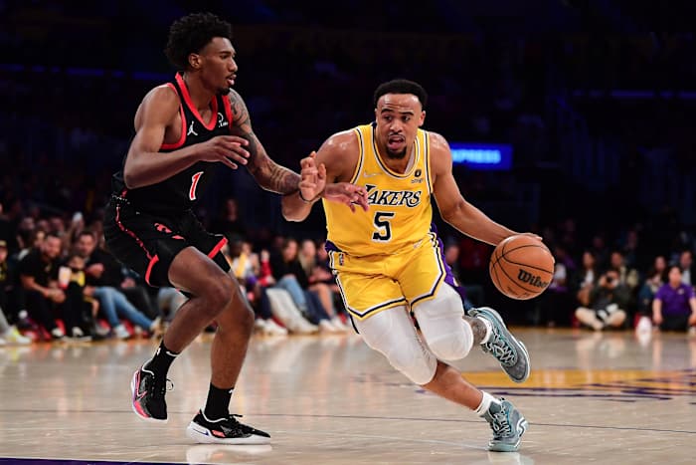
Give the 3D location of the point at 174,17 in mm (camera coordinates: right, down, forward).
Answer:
(-3652, -4521, 23609)

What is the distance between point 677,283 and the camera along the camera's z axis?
16469 millimetres

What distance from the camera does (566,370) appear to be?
10312mm

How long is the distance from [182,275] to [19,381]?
13.1 feet

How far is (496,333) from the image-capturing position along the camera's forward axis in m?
6.05

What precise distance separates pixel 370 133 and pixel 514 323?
43.0 ft

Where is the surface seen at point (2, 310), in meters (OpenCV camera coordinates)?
(-3.99, 0.90, 12.95)

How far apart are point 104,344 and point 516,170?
987 cm

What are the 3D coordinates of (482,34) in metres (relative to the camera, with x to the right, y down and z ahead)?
(3.03, -4.45, 25.20)

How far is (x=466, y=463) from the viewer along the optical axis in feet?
17.1

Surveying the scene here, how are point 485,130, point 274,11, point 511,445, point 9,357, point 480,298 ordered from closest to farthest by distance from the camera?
point 511,445
point 9,357
point 480,298
point 485,130
point 274,11

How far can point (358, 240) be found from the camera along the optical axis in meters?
6.02

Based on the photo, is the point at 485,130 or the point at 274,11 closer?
the point at 485,130

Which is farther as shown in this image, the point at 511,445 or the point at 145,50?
the point at 145,50

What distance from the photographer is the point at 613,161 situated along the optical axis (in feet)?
69.6

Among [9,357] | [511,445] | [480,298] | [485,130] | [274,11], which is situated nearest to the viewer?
[511,445]

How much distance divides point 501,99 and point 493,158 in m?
2.00

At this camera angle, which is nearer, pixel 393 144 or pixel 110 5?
pixel 393 144

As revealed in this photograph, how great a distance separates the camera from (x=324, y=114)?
21.1 metres

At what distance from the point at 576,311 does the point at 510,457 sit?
12.6 m

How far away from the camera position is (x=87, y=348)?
41.5ft

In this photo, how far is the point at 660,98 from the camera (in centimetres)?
2242

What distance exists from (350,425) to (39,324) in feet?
24.8
